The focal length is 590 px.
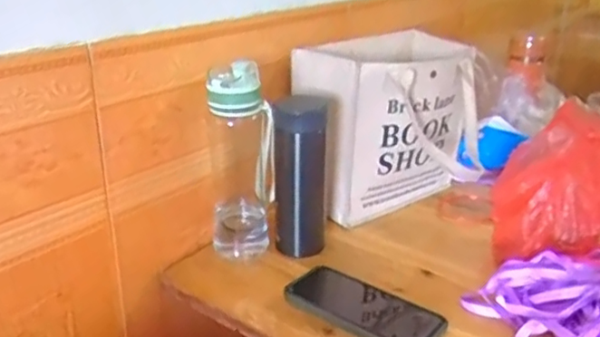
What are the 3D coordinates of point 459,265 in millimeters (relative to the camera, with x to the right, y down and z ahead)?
(199, 122, 741)

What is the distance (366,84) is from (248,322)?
0.32m

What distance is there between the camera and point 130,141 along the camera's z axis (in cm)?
63.7

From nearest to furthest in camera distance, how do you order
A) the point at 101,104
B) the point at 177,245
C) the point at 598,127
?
the point at 101,104 < the point at 598,127 < the point at 177,245

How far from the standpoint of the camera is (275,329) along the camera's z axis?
617mm

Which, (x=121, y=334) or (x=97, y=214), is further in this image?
(x=121, y=334)

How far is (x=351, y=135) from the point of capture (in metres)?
0.77

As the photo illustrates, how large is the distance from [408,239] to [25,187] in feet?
1.51

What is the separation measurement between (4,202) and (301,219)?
0.34 meters

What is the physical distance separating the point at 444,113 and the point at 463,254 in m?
0.20

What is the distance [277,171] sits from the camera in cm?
73.1

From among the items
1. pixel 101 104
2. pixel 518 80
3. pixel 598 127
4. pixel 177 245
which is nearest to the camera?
pixel 101 104

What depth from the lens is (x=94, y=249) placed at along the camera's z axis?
63.5cm

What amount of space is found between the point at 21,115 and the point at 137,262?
0.23 meters

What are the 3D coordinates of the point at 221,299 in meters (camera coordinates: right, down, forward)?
(-0.088, 0.147, 0.667)

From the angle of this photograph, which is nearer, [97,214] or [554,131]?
[97,214]

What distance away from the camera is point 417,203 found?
0.88 metres

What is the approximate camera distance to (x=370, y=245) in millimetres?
758

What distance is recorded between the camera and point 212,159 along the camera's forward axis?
27.73 inches

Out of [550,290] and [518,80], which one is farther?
[518,80]

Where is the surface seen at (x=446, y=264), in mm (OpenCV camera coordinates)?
(182, 120, 736)

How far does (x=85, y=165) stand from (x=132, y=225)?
0.10 meters

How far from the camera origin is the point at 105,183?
0.63 m
